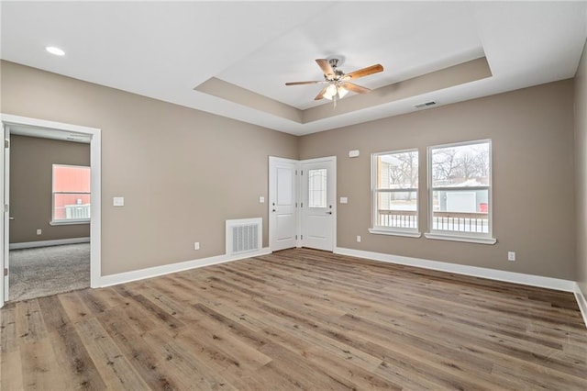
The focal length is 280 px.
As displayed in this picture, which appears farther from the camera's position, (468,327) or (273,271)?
(273,271)

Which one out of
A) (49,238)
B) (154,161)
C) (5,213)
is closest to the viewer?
(5,213)

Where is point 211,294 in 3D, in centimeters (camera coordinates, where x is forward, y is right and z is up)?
(355, -104, -125)

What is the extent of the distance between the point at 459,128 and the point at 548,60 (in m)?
1.44

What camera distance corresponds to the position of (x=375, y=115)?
519cm

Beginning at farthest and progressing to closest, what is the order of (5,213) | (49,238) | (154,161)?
(49,238)
(154,161)
(5,213)

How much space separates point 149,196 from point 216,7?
302 cm

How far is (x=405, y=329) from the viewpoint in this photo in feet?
8.53

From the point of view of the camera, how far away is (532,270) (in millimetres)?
3859

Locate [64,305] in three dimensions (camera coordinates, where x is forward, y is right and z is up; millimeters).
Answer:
(3205, -2627, -1258)

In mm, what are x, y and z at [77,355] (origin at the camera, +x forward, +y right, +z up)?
(2188, -1692, -1254)

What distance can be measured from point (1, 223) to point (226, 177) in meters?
3.07

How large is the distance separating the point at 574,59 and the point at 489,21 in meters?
1.55

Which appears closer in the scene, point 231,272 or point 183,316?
point 183,316

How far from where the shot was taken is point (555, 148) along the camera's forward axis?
3.72m

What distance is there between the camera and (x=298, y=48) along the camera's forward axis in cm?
340

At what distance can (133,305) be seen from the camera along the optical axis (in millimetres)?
3186

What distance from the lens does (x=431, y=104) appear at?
459cm

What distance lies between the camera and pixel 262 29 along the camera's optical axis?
8.57ft

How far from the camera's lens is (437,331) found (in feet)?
8.36

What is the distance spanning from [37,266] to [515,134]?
8119mm

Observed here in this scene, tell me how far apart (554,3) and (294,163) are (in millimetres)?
5021

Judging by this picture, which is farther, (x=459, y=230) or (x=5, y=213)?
(x=459, y=230)
